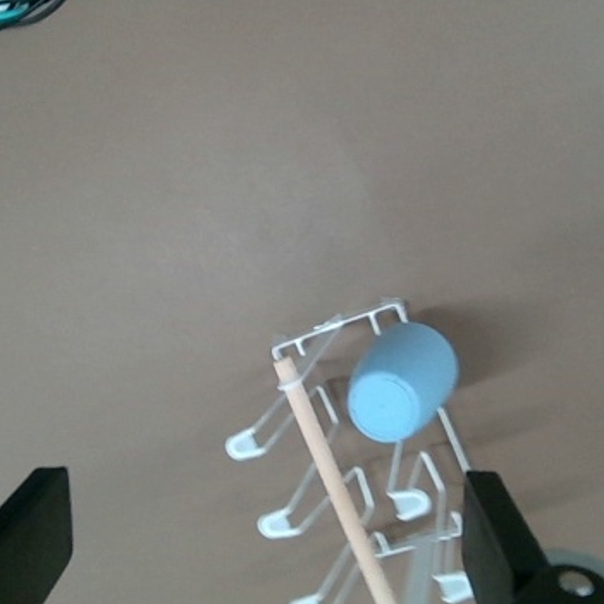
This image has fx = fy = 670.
### I need the approach-axis distance from the fingertips to the light-blue cup located at [408, 372]. [centimeters] Digits only.
31.0

### What's the left-right separation from the fingertips to the light-blue cup located at [408, 372]? [centimeters] Digits only. Count right as positive.
+8.1

